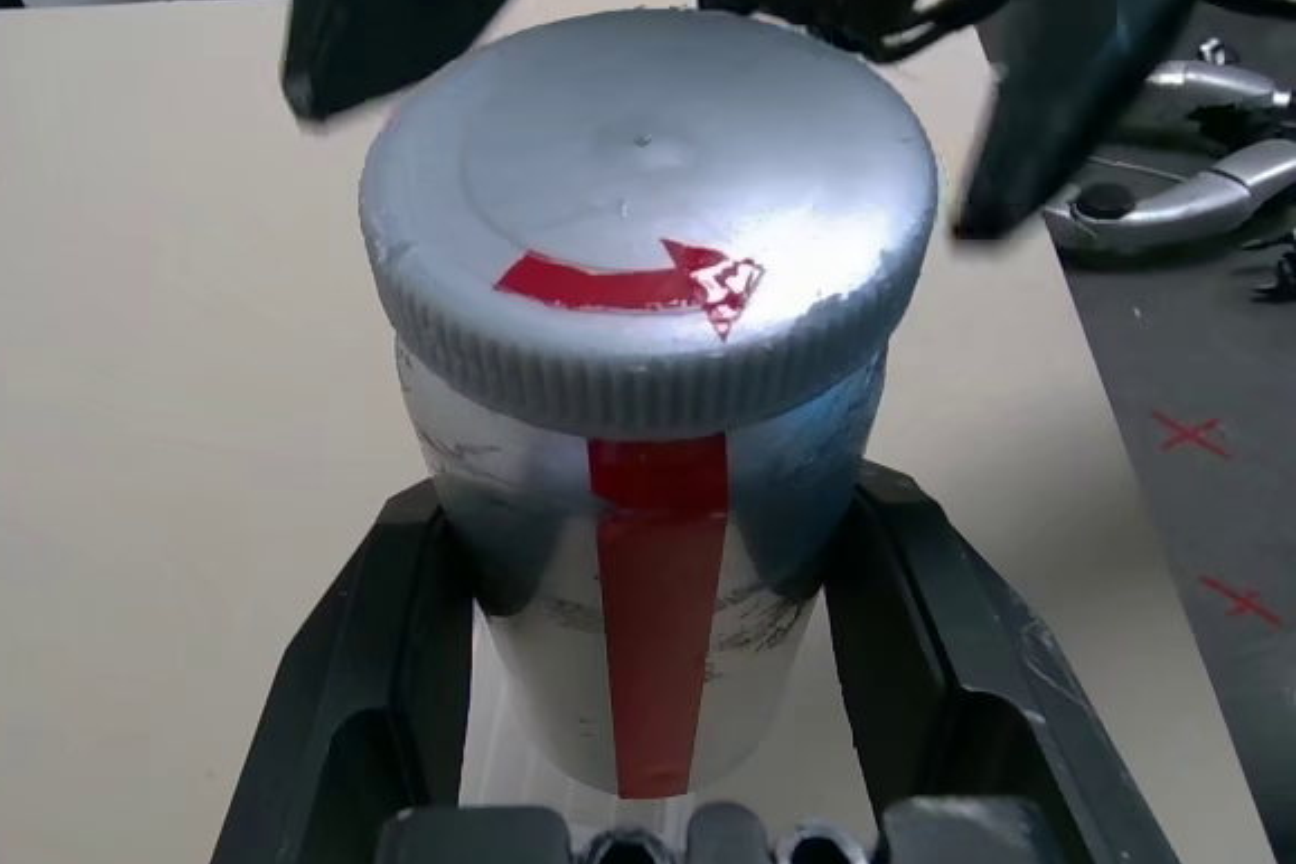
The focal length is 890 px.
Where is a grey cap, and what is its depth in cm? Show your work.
Location: (648, 224)
Edge pixels: (363, 224), (932, 224)
Apparent span = 932 - 363 = 569 px
Physical span ≈ 4.9 cm
Depth = focal length · physical span / apparent span = 890 · 4.9 / 569 = 7.7 cm
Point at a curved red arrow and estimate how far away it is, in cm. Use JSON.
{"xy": [710, 280], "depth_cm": 7.1}
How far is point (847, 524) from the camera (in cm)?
10.7
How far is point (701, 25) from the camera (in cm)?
9.4
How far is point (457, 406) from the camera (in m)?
0.080
